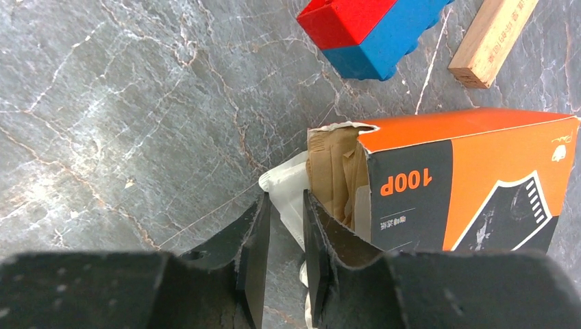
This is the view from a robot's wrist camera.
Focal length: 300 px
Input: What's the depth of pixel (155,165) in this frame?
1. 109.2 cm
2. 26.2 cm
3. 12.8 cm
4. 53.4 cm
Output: 3. 12.8 cm
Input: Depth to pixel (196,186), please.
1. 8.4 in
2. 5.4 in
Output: 2. 5.4 in
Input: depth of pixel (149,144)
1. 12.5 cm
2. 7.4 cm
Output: 1. 12.5 cm
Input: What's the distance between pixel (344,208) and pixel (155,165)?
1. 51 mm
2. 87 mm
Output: 2. 87 mm
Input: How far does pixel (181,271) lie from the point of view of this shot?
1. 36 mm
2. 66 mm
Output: 1. 36 mm
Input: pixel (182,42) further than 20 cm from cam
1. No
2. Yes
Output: 1. No
